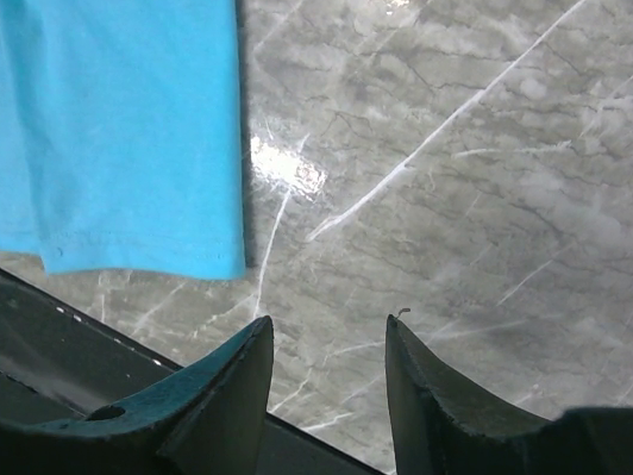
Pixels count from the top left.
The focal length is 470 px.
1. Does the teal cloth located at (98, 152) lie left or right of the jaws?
left
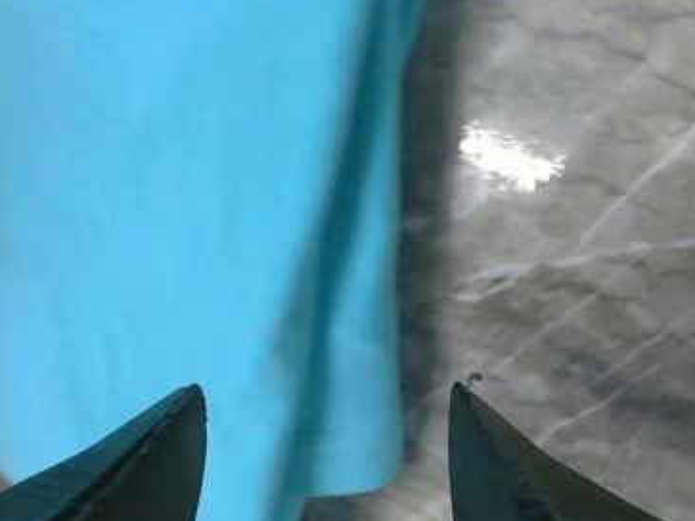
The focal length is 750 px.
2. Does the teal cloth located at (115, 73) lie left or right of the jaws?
left
